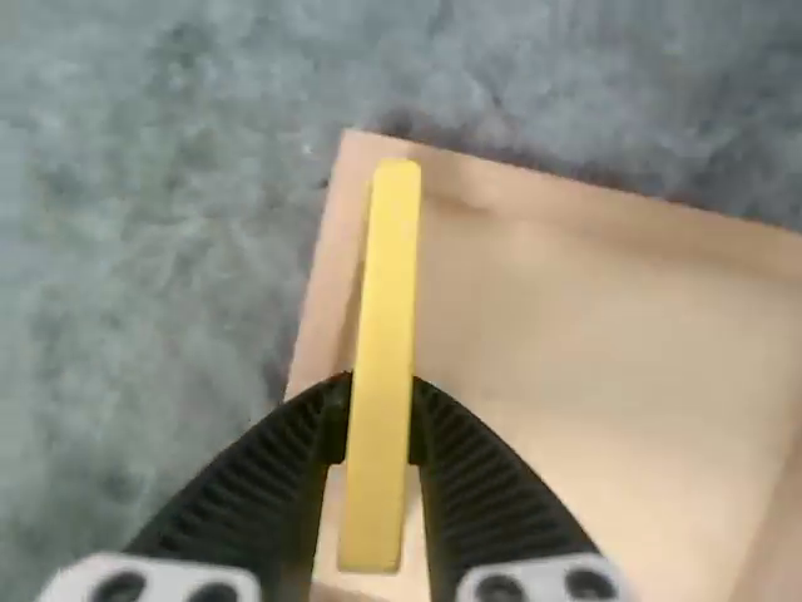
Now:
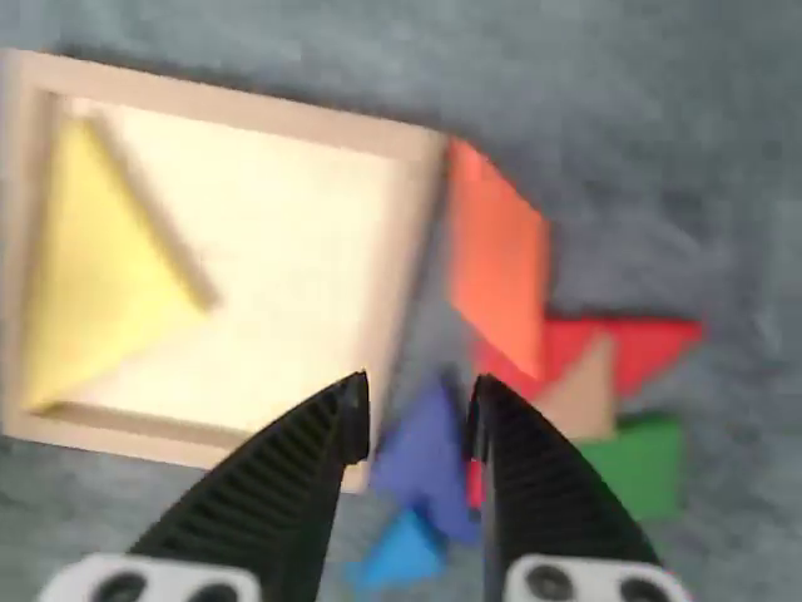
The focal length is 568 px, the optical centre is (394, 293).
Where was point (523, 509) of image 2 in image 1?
on the gripper
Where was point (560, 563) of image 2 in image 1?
on the gripper
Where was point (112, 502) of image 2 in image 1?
out of view
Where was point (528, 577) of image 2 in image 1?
on the gripper
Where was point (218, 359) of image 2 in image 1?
hidden
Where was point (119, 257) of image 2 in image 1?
hidden
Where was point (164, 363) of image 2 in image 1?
hidden
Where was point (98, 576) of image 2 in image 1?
on the gripper
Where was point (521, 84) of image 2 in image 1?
out of view
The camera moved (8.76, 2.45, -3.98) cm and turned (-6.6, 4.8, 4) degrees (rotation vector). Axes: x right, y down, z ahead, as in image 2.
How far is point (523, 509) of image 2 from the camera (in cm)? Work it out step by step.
In image 1: it moves with the camera, so can't triangulate
Depth by eye: about 8.8 cm
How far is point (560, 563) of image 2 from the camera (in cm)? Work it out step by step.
In image 1: it moves with the camera, so can't triangulate
Depth by eye: about 7.4 cm
